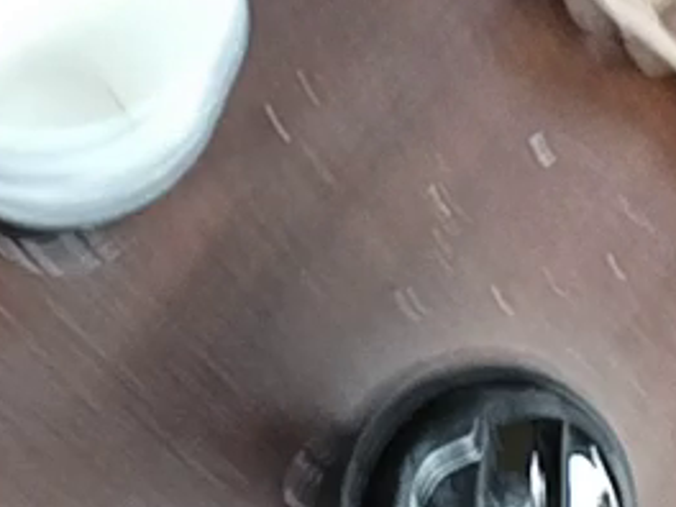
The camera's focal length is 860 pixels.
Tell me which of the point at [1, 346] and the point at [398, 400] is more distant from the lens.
the point at [1, 346]
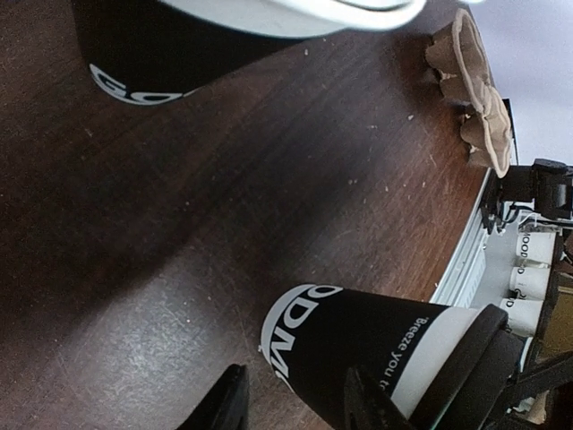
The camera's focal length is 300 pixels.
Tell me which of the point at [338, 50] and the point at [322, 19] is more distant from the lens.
the point at [338, 50]
